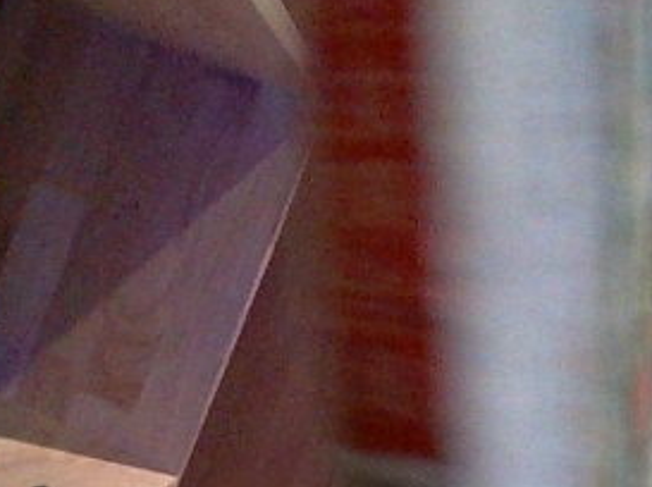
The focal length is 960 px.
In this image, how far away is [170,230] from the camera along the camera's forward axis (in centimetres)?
74.3

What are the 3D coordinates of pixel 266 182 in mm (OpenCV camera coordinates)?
(-46, -46, 738)

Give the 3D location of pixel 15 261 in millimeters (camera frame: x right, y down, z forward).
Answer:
(-250, 15, 758)

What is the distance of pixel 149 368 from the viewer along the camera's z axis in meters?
0.730

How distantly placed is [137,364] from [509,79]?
67.8cm

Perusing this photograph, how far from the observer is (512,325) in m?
0.083

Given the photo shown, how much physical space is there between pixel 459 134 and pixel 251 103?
0.674 meters

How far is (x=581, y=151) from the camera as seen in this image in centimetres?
8.6

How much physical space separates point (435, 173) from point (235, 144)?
2.200 feet

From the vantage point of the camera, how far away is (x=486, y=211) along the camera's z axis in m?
0.081

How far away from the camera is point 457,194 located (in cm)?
8.1

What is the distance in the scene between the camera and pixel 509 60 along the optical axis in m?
0.082

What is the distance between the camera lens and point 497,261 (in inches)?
3.21

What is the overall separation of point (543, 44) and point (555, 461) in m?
0.036

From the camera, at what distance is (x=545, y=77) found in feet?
0.275

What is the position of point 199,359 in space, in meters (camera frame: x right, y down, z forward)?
(-0.097, 0.089, 0.726)
